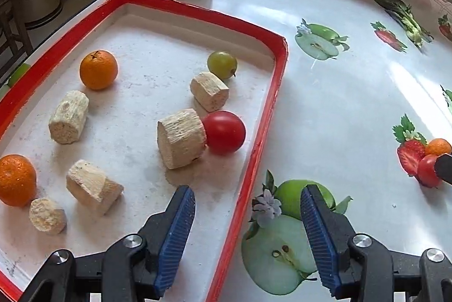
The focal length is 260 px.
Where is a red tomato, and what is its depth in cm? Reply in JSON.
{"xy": [226, 131], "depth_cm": 17.8}
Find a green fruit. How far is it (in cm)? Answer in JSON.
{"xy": [277, 257], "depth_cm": 15.9}
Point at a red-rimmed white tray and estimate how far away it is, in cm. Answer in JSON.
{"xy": [160, 40], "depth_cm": 25.6}
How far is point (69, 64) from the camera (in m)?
0.208
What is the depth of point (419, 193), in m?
0.213
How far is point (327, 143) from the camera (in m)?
0.226
